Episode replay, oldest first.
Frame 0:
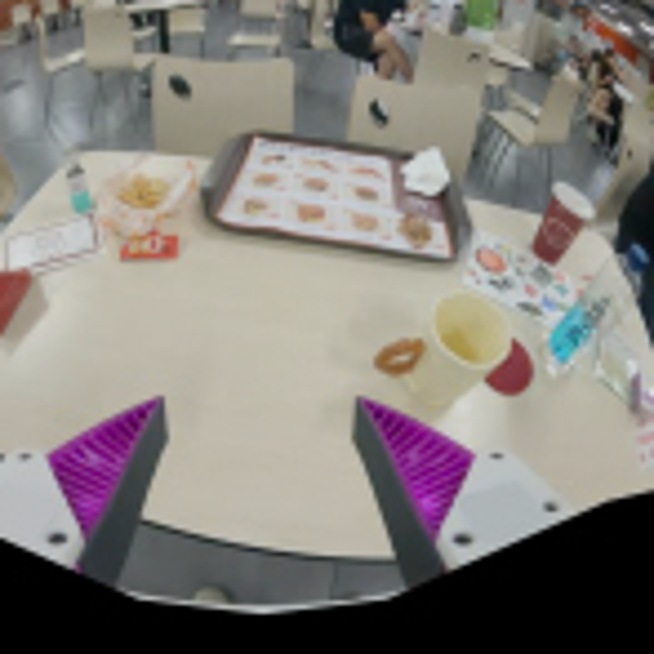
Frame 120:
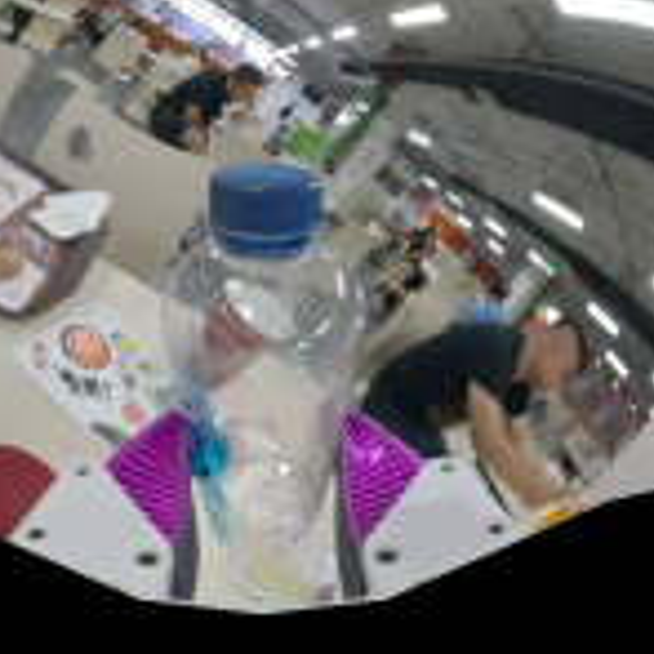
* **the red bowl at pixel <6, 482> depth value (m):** 0.19
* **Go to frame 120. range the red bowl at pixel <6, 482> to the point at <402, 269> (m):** 4.24
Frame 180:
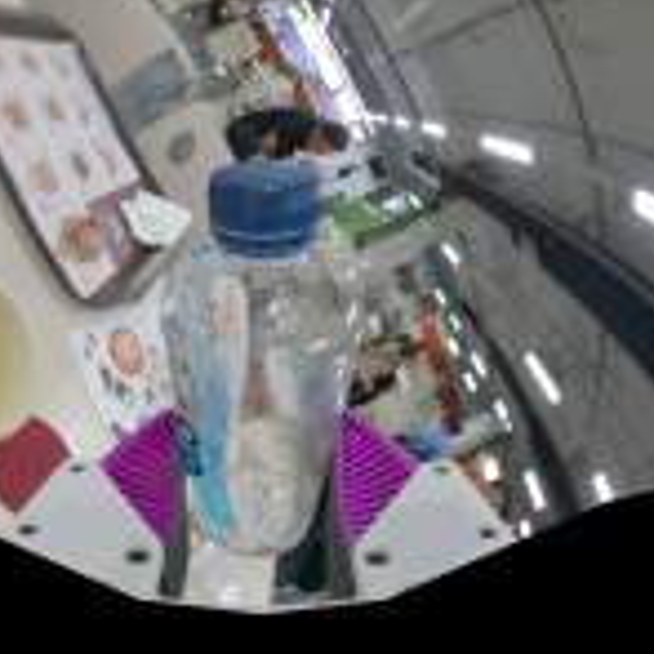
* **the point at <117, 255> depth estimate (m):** 0.41
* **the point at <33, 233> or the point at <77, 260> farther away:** point at <77, 260>
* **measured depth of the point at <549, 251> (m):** 3.84
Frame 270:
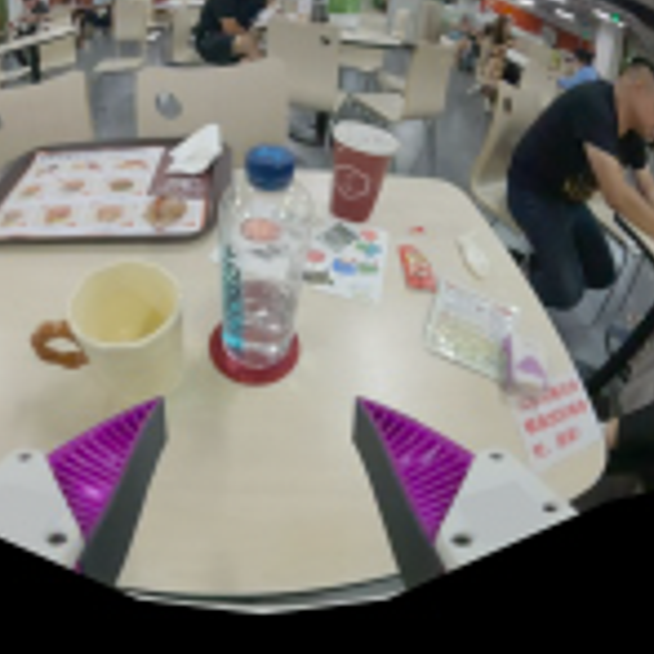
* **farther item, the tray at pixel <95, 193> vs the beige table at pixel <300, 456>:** tray
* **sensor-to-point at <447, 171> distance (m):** 2.38
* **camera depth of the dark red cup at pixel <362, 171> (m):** 0.48
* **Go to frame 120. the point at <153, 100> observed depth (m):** 2.22
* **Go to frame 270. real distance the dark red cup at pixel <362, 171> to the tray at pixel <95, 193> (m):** 0.40
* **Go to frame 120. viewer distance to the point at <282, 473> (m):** 0.12
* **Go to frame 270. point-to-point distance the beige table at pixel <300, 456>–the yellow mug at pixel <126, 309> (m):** 0.20
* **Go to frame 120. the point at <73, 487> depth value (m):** 0.08
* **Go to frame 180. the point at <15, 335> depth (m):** 0.17
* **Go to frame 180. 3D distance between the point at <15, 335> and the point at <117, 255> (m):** 0.27
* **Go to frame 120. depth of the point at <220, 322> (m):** 0.09
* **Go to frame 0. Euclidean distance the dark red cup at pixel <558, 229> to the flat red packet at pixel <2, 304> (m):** 0.83
